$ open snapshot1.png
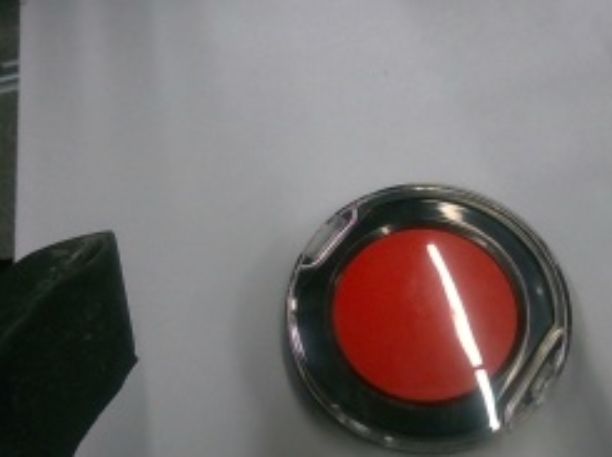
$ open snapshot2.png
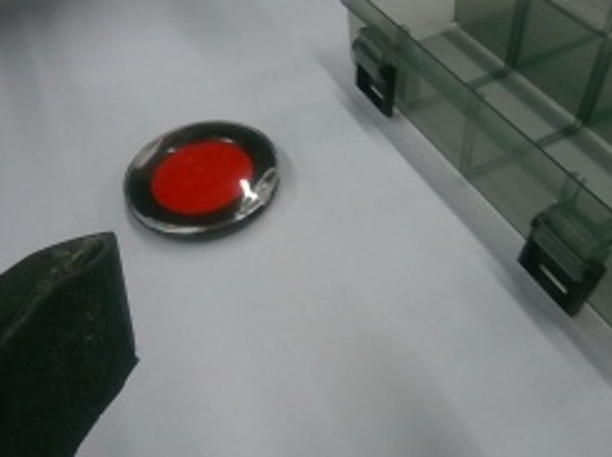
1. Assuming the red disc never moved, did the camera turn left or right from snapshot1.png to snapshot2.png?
right
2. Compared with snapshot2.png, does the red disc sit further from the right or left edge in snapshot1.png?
left
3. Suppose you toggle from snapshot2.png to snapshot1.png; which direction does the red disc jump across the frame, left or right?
right
